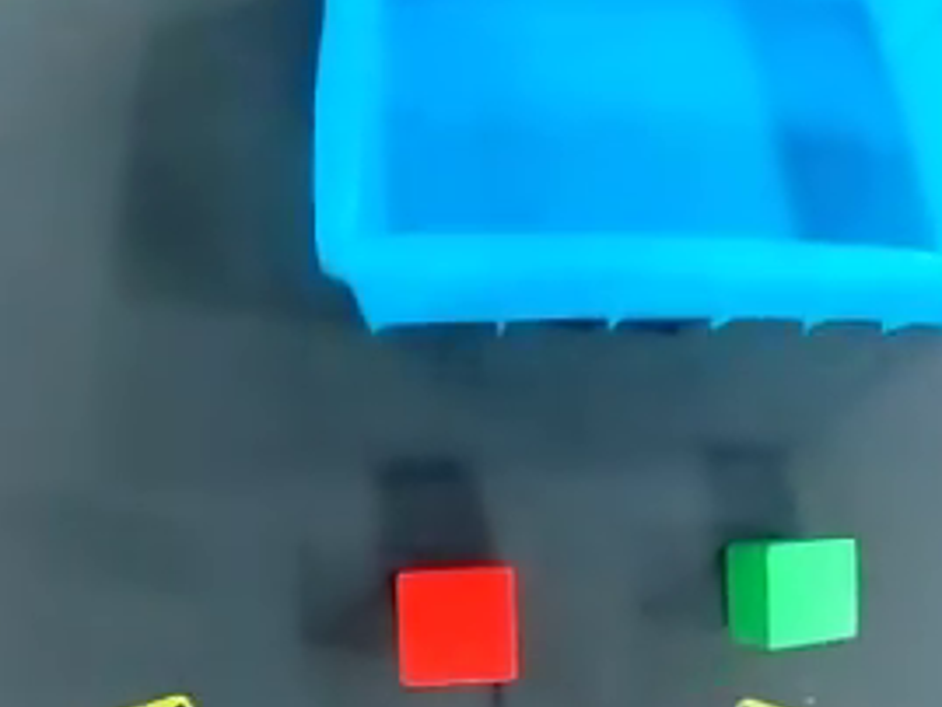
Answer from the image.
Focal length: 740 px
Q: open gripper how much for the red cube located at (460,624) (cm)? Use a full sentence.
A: The red cube located at (460,624) has a width of 3.0 centimetres.
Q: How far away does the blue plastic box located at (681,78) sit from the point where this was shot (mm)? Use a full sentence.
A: In this image, the depth of the blue plastic box located at (681,78) is roughly 231 millimetres.
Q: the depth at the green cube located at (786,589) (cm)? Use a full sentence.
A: The distance between the lens and the green cube located at (786,589) is 18.5 centimetres.
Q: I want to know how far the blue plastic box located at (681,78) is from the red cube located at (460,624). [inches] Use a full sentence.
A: A straight line from the blue plastic box located at (681,78) to the red cube located at (460,624) would be 7.8 inches long.
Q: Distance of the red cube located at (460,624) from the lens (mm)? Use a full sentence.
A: The red cube located at (460,624) has a depth from the camera of 181 millimetres.
